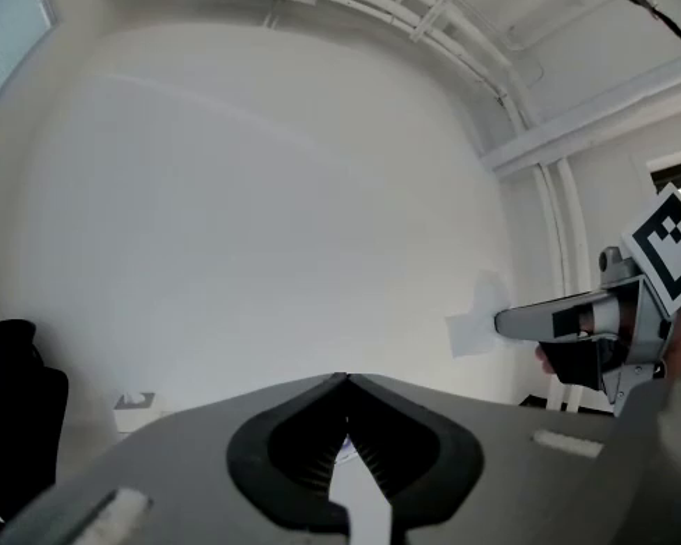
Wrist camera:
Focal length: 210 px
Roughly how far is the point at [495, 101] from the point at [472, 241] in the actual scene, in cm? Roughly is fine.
Close to 151 cm.
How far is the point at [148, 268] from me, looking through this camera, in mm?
Close to 511 mm.
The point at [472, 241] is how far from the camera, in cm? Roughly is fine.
Somewhere near 110 cm.
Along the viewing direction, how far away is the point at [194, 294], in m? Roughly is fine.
Around 0.56 m.
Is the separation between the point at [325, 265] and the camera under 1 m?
Yes.
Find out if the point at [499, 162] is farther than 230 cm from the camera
No.
